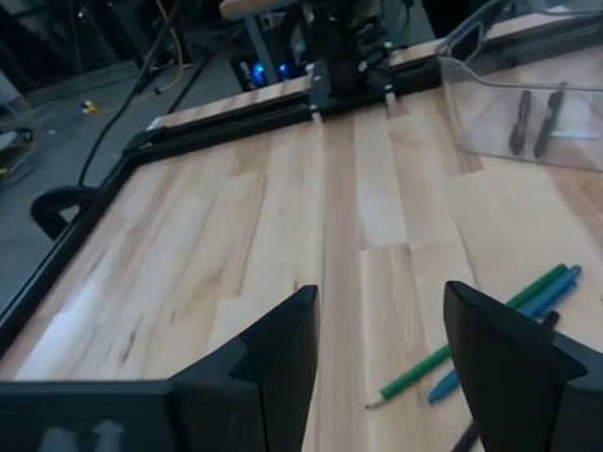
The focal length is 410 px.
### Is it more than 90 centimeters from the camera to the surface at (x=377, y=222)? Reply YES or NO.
NO

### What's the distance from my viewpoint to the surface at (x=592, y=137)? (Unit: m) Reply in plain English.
Looking through the camera, the surface at (x=592, y=137) is about 0.322 meters away.

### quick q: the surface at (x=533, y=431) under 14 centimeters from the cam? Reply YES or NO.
YES

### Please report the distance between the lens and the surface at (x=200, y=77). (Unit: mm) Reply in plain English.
The distance from the camera to the surface at (x=200, y=77) is 3913 millimeters.

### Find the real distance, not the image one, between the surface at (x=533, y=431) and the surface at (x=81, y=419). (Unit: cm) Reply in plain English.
The surface at (x=81, y=419) lies at a distance from the surface at (x=533, y=431) of about 6.3 centimeters.

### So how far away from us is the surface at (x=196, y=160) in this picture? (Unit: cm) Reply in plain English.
The surface at (x=196, y=160) sits 63.5 centimeters from the camera.

